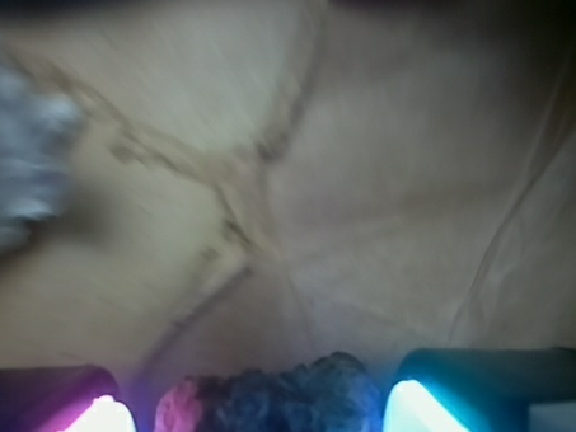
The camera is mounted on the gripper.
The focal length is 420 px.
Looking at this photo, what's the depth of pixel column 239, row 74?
8.5 centimetres
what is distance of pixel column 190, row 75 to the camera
8.4 centimetres
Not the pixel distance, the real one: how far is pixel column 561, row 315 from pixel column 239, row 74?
8.1 centimetres
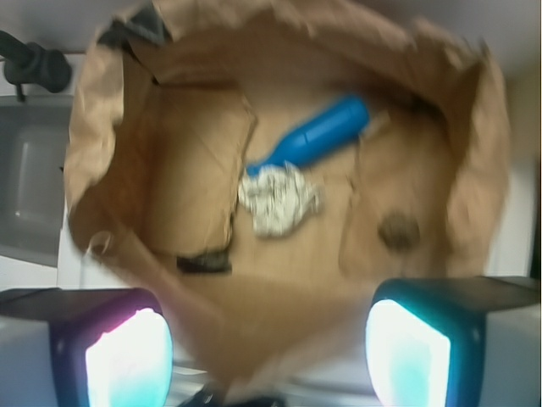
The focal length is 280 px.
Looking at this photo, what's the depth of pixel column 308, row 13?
16.2 centimetres
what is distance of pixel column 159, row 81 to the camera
25.4 centimetres
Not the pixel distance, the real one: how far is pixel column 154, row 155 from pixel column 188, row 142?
3.6 centimetres
